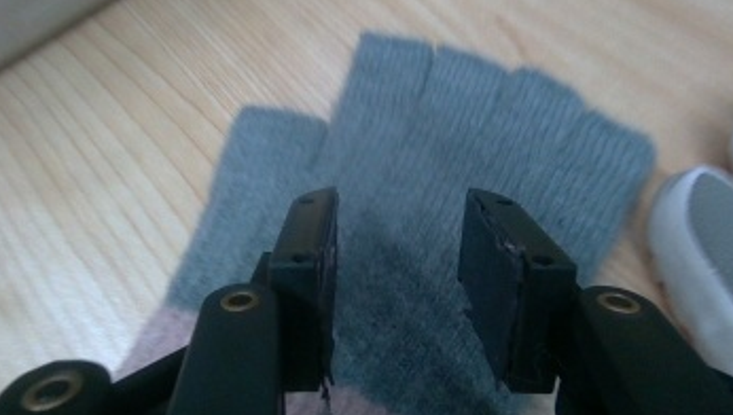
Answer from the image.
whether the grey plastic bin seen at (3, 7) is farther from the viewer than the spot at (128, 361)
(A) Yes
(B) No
(A)
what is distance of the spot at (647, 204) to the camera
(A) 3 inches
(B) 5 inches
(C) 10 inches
(B)
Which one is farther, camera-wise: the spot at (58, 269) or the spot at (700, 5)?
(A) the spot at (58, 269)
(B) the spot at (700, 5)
(B)
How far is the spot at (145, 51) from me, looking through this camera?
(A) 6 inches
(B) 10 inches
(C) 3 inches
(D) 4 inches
(A)
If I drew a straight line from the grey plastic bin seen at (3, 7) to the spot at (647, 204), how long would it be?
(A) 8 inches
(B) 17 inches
(A)
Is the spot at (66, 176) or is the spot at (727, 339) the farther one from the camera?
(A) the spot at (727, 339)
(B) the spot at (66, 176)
(B)
